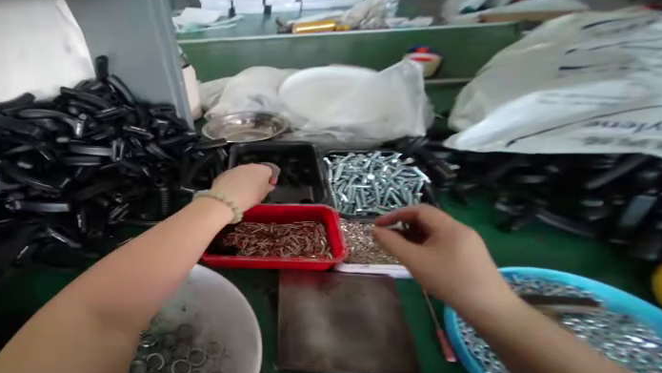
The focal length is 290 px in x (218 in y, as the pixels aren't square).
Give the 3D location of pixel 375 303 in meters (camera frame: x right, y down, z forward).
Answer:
(0.051, 0.196, 0.397)

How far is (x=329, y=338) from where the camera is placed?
1.138ft

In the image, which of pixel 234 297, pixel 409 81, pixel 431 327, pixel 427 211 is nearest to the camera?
pixel 427 211

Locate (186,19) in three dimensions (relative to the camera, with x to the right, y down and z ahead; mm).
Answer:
(-778, -1224, 1541)

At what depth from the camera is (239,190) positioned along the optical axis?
0.325 metres

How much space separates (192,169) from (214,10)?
5.908ft

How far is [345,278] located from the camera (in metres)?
0.418

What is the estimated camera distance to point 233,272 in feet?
1.352

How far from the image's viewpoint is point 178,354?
28.2cm

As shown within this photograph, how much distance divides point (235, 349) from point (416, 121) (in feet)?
1.819

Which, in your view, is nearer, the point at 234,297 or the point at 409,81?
the point at 234,297

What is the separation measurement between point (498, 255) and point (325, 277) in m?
0.298

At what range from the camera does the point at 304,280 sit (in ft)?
1.324

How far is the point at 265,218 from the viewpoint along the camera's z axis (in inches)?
18.25

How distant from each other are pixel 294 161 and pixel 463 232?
1.278ft

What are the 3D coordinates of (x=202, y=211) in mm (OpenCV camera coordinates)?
(-133, 36, 288)

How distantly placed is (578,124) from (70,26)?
809mm

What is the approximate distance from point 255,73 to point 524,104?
1.718 ft

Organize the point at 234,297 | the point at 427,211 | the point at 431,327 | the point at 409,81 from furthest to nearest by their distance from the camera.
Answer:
the point at 409,81
the point at 431,327
the point at 234,297
the point at 427,211

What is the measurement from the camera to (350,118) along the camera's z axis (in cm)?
66.8

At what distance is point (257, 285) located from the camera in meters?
0.407

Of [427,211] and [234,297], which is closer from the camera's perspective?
[427,211]
